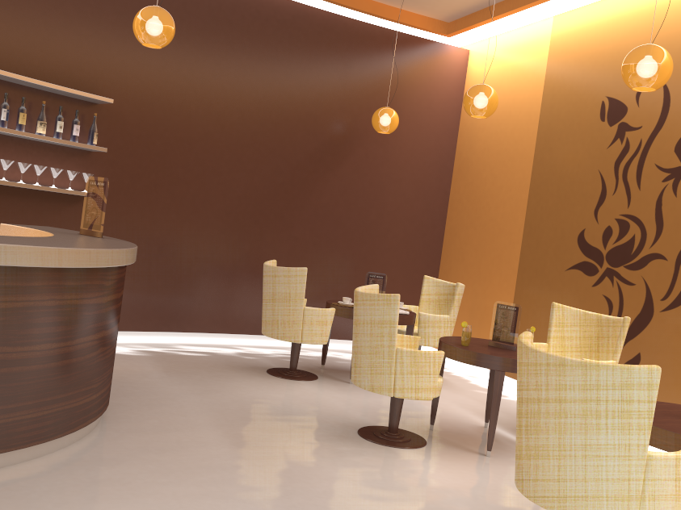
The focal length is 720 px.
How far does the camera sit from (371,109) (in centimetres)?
838

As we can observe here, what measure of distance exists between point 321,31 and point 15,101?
346 cm

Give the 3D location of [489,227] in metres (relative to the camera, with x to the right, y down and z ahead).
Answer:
(1.67, -0.31, 8.11)

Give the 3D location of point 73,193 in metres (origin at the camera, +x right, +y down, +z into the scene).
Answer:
(-2.35, -0.54, 6.22)

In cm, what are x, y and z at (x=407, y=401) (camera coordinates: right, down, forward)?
(57, 125, 616)

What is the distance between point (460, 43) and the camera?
8.92 metres

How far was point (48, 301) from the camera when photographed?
11.5 feet

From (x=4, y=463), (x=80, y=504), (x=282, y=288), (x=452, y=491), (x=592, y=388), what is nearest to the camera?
(x=592, y=388)

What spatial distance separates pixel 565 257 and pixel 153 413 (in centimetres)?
418

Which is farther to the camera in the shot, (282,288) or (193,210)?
(193,210)

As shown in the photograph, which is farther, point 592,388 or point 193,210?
point 193,210

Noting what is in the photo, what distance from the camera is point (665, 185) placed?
19.6ft

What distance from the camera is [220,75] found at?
7384 millimetres

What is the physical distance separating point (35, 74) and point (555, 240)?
16.5 ft

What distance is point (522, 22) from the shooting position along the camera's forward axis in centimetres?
783

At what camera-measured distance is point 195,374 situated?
6055 mm

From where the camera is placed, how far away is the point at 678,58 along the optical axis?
5975 mm

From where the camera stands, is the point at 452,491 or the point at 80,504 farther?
the point at 452,491

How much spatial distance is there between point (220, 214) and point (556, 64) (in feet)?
12.5

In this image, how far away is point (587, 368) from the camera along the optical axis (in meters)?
2.81

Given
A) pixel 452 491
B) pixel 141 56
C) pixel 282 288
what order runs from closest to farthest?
1. pixel 452 491
2. pixel 282 288
3. pixel 141 56

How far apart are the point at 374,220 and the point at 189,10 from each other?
3.14m

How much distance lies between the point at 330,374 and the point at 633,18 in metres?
4.25
